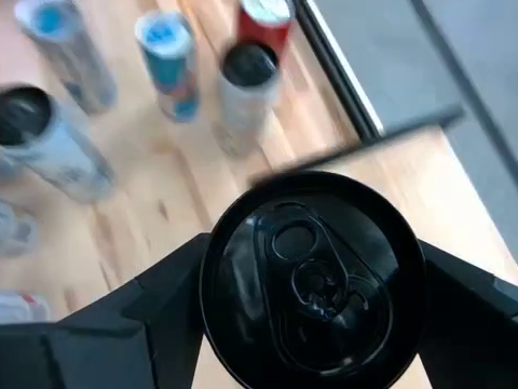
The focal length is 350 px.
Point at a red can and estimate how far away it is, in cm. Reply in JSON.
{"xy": [266, 15], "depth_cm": 37.1}
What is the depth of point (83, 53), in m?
0.347
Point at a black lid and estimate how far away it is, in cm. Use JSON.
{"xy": [16, 118], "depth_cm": 26.8}
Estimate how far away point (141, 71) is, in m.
0.465
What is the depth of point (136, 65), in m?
0.466
